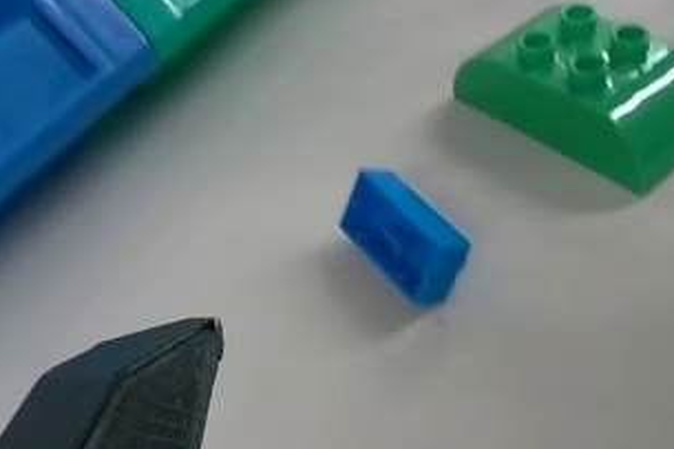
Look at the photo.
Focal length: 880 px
Input: Quick check: width of the blue block at (403, 235)? Use a full sentence.
Output: Edge to edge, the blue block at (403, 235) spans 17 mm.
Input: What distance separates the blue block at (403, 235) from the camera? Use a full sentence.
Output: Relative to the camera, the blue block at (403, 235) sits at a depth of 182 mm.
